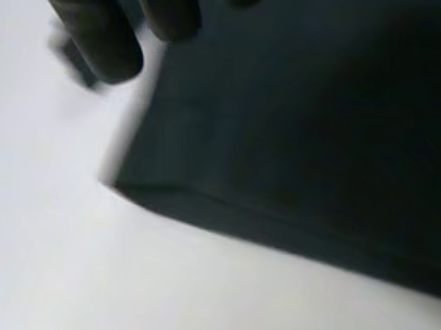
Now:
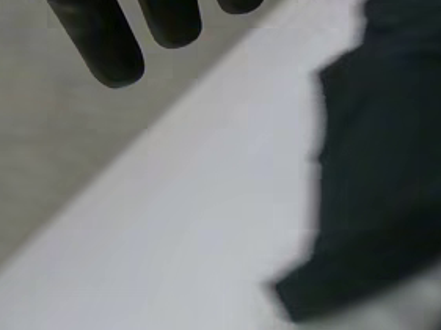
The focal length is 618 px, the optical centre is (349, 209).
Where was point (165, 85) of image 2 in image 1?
out of view
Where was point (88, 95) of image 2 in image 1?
out of view
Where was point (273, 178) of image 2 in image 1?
[21, 51]
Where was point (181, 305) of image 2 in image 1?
out of view
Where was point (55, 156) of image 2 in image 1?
out of view
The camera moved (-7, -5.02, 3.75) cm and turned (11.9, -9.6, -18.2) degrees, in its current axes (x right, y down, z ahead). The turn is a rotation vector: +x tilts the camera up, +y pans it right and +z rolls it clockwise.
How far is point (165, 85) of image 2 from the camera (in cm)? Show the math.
In image 1: out of view, so can't triangulate
Depth by eye ≈ 71.7 cm
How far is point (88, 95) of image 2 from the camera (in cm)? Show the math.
In image 1: out of view, so can't triangulate
Depth by eye ≈ 68.1 cm
